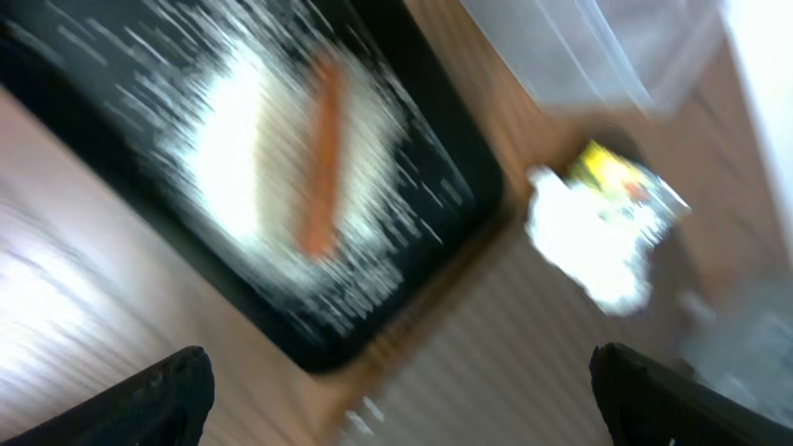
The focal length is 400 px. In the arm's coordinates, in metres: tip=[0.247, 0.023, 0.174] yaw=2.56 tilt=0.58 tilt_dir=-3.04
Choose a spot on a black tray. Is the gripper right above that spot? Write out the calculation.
Black tray: at (58, 97)
Spot straight below the gripper: (270, 248)
Offset right in the image ≈ -0.101 m
Offset up in the image ≈ 0.084 m
Image right, in the arm's axes = (cos(yaw), sin(yaw)) = (cos(2.56), sin(2.56)) = (-0.836, 0.549)
Image up, in the arm's axes = (-sin(yaw), cos(yaw)) = (-0.549, -0.836)
Move = offset right * image right + offset up * image up = -0.101 * (-0.836, 0.549) + 0.084 * (-0.549, -0.836) = (0.038, -0.126) m
Target = tip + move = (0.247, 0.023) + (0.038, -0.126) = (0.285, -0.103) m
Distance to move = sqrt(0.038^2 + (-0.126)^2) = 0.132 m
Lined up (within 0.02 m)? 0.132 >= 0.02, so no
